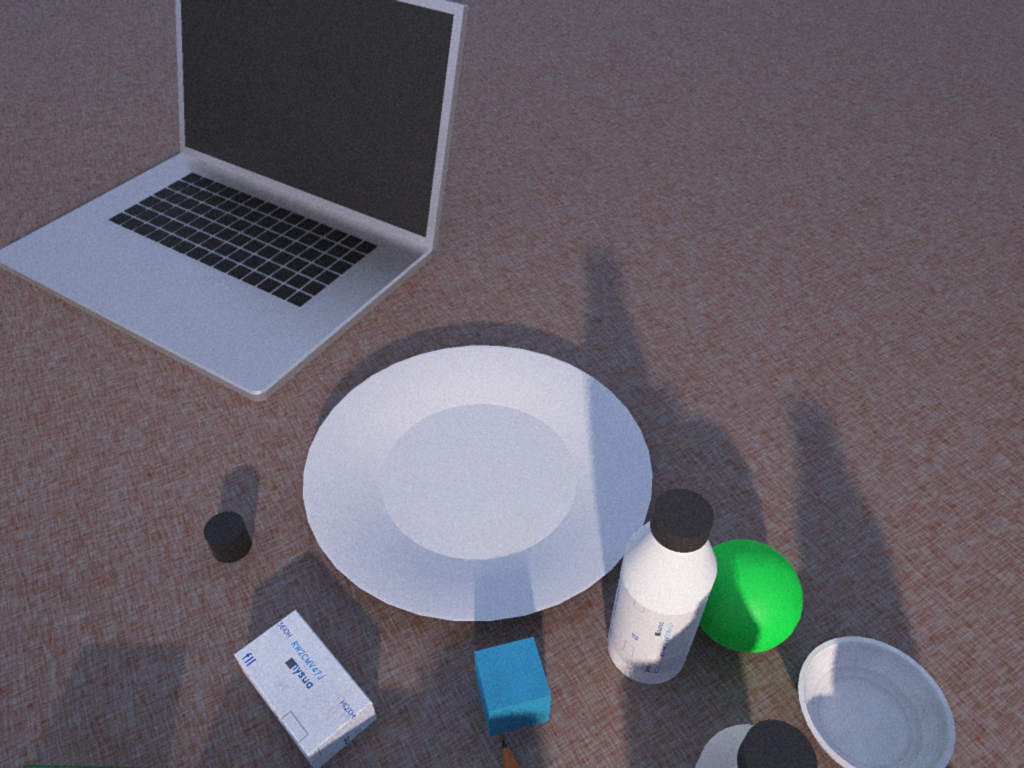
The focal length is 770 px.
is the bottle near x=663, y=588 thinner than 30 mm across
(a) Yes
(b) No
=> b
